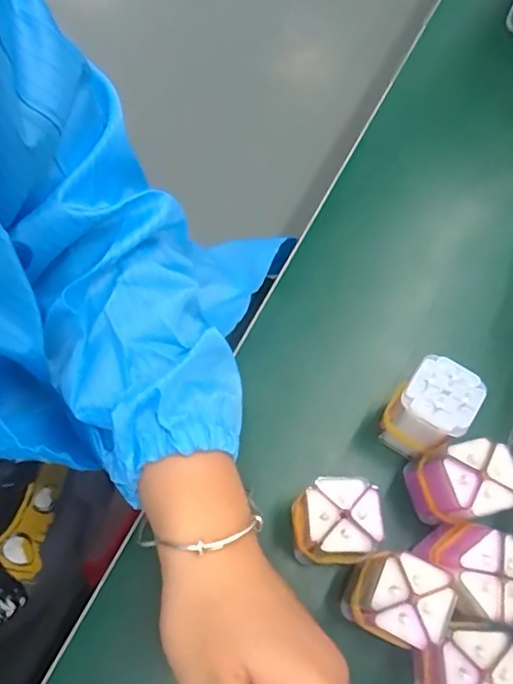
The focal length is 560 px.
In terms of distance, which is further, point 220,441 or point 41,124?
point 220,441

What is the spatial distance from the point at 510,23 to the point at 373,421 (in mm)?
353

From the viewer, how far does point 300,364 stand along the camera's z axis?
348 mm

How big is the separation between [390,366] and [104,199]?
0.633 feet

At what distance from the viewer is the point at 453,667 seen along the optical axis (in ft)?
0.783

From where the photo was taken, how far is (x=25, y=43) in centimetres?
22.3

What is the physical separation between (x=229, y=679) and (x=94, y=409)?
0.132 metres

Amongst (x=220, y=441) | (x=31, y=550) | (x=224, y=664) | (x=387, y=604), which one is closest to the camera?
(x=224, y=664)

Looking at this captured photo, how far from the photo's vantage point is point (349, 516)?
0.841ft

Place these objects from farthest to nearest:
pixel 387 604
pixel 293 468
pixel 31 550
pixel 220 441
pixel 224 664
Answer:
pixel 31 550 → pixel 293 468 → pixel 220 441 → pixel 387 604 → pixel 224 664

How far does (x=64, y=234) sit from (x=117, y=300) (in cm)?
4.2

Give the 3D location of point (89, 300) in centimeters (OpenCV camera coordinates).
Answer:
(-8.7, -2.1, 28.7)

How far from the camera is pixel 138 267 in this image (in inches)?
11.60

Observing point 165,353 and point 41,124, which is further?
point 165,353

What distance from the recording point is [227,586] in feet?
0.792

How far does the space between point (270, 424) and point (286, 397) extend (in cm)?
1.9

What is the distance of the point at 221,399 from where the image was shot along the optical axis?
289 millimetres

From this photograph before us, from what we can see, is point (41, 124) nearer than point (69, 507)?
Yes

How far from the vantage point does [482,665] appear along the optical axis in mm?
239

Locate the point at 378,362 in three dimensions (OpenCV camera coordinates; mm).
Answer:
(73, 12, 349)

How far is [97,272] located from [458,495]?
0.207 meters

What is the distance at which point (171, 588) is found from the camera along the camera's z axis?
24.3 centimetres

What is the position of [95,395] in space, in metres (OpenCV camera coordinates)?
(-0.080, 0.026, 0.272)
